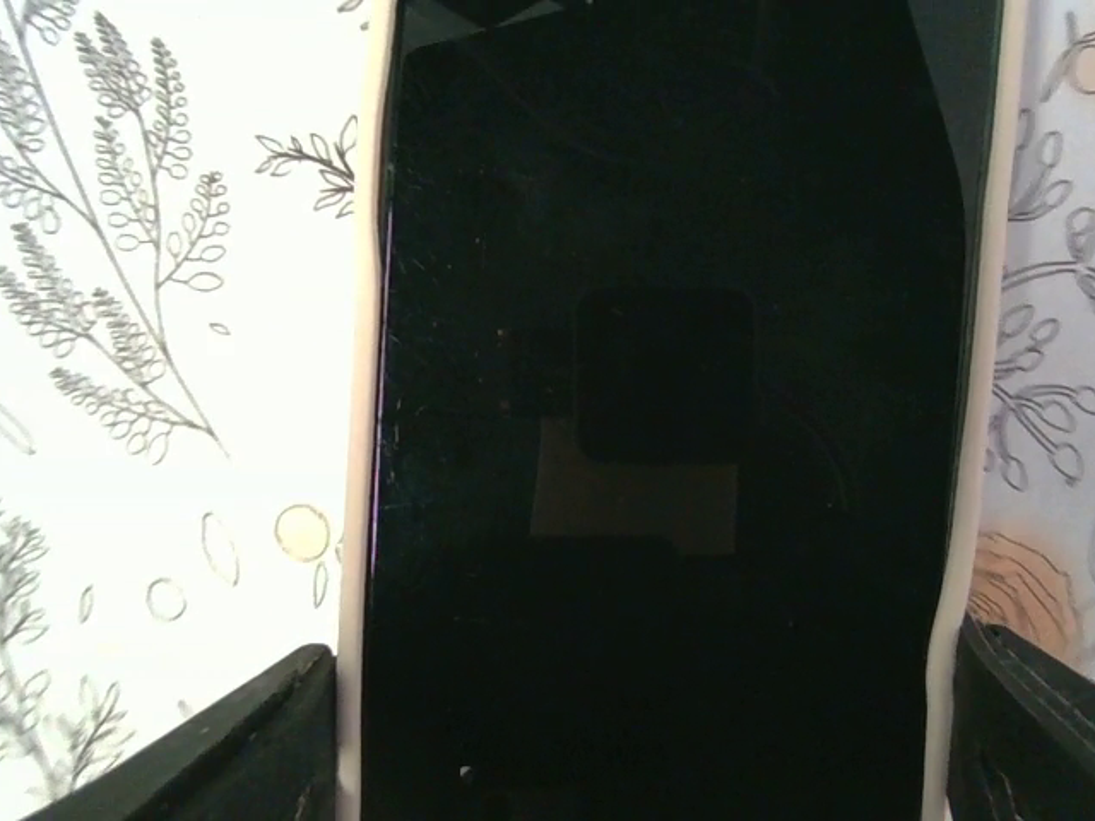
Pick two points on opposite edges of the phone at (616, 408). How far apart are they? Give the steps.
True span ≈ 8.9 cm
Edges: (356, 399), (983, 422)
Span in the image = √((983 - 356)² + (422 - 399)²) = 627 px
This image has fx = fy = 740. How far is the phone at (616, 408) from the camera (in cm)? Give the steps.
Depth = focal length × true span / span in the image = 740 × 8.9 / 627 = 10.5 cm
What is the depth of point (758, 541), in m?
0.103
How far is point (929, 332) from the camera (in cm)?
10.2
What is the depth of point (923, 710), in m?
0.107
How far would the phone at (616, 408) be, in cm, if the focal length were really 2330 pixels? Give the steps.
Depth = focal length × true span / span in the image = 2330 × 8.9 / 627 = 33.1 cm
